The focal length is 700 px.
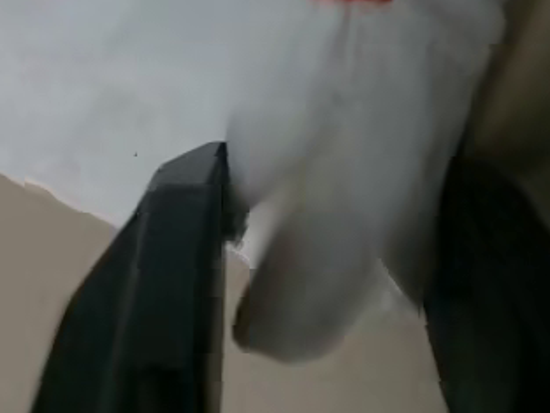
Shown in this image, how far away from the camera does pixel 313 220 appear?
85mm

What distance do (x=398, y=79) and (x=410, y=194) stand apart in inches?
0.53

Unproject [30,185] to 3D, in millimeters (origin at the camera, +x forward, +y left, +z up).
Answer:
(149, 53, 5)

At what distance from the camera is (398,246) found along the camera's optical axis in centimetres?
8.3

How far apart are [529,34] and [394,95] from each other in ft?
0.058

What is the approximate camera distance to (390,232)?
8.3 cm

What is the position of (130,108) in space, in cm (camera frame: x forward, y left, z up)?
(12.9, 2.7, 1.9)

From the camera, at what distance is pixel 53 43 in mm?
139

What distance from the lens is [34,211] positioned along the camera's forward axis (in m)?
0.144

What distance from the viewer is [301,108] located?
0.085m

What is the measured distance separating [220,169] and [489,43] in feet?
0.119

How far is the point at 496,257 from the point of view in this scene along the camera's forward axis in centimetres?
7.3

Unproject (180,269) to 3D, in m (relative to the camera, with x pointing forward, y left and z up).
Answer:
(0.070, 0.010, -0.006)

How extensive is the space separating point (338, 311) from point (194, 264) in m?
0.026

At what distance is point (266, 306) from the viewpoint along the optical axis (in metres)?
0.092

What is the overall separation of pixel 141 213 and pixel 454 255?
0.035 metres

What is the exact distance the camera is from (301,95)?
0.086 m

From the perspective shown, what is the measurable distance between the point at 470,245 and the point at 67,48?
9.5cm
